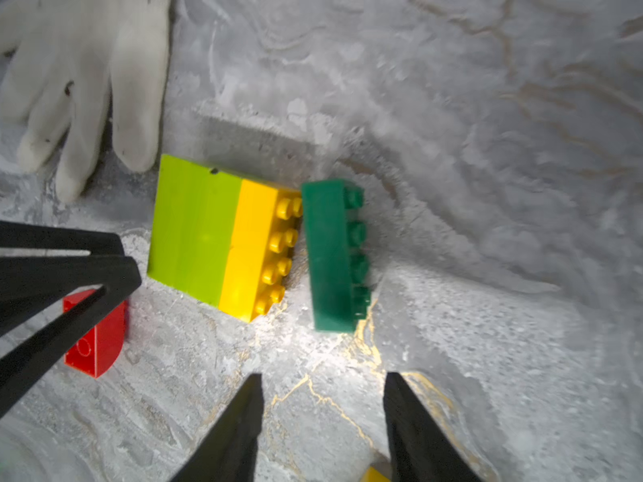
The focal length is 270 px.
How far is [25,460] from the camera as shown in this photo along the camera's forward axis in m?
0.265

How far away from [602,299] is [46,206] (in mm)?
351

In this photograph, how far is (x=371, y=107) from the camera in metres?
0.134

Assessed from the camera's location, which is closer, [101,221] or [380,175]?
[380,175]

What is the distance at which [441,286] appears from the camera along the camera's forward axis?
0.136 metres

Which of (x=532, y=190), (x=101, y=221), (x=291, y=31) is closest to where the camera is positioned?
(x=532, y=190)

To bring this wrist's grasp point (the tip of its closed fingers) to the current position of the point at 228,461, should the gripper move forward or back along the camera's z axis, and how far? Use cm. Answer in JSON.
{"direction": "back", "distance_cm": 3.1}

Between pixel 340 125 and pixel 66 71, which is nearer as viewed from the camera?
pixel 340 125

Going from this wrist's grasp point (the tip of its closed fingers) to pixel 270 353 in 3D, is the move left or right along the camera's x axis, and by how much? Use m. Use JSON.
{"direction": "left", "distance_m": 0.034}

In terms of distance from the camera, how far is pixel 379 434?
156mm

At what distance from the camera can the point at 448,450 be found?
6.2cm

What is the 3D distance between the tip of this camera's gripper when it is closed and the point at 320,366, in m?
0.068

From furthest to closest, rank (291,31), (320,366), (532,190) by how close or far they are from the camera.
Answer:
(320,366)
(291,31)
(532,190)

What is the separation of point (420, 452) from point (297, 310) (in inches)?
4.11

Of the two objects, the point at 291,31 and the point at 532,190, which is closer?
the point at 532,190

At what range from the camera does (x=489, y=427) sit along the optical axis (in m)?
0.138

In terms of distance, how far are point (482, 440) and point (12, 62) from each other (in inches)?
14.50

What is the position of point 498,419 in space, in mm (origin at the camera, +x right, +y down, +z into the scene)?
(90, 84, 137)

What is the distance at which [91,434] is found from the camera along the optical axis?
0.231 m

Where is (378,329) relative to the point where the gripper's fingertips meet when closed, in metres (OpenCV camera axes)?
(0.029, -0.003, 0.052)

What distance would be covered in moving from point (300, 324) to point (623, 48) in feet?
0.615

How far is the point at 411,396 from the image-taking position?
80mm

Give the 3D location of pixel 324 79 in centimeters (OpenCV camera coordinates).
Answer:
(0.1, -7.8, 13.9)

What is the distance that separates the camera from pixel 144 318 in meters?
0.196

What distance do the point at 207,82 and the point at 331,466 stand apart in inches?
8.96

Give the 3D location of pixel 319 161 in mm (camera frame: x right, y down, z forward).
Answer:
(-1, -40, 145)

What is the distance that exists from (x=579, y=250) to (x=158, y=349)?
25.4 centimetres
